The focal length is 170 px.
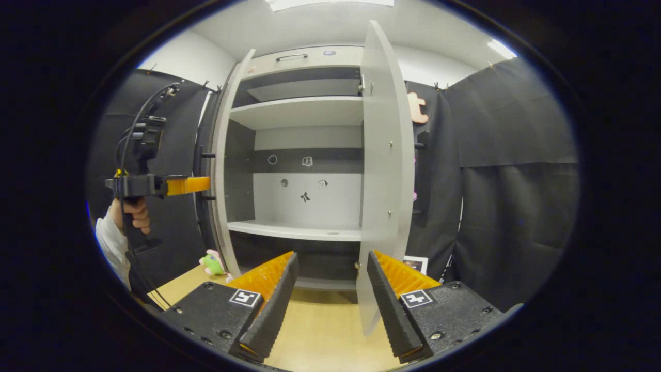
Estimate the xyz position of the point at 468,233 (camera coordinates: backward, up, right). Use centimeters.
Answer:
(-80.4, -33.4, 93.3)

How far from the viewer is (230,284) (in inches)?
3.03

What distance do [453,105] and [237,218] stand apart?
1532 mm

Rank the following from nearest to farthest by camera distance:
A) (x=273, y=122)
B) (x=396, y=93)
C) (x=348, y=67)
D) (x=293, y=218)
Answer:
1. (x=396, y=93)
2. (x=348, y=67)
3. (x=273, y=122)
4. (x=293, y=218)

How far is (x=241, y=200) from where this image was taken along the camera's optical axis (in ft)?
2.036

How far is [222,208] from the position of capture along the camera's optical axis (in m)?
0.451

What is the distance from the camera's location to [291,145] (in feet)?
2.229

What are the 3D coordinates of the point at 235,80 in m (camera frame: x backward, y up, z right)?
(-0.396, 0.451, -0.347)

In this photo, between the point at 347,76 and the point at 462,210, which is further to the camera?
the point at 462,210

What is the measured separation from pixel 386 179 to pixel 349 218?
50.7 cm

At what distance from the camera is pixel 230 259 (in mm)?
482

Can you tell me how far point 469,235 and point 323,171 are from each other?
1070 mm

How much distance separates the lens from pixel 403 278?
3.60 inches

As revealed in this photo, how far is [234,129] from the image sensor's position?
51.8 centimetres

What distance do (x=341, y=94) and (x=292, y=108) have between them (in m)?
0.284

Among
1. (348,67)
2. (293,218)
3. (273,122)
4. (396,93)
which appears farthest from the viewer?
(293,218)

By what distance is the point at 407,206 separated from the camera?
159 millimetres

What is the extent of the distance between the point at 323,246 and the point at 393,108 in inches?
25.27

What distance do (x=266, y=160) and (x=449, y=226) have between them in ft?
4.038

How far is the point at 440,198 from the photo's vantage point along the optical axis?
920mm

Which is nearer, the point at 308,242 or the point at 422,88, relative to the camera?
the point at 308,242

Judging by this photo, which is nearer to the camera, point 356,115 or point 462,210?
point 356,115

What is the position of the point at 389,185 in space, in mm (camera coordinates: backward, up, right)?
(-205, 7, 75)
